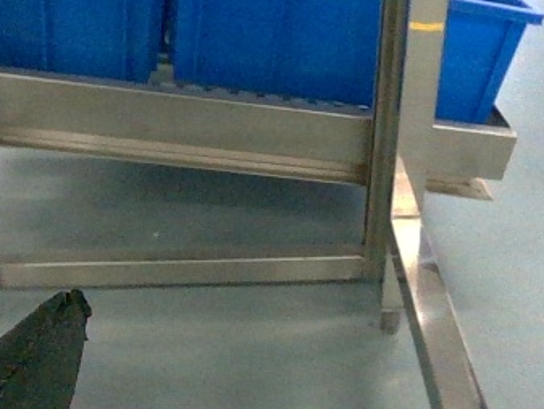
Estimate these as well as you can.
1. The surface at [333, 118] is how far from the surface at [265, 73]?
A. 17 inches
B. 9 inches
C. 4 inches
C
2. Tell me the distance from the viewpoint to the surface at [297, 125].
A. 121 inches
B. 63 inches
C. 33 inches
C
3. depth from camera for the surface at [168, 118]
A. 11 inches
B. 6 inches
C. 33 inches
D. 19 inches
C
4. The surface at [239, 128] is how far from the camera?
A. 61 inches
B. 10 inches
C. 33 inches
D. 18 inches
C
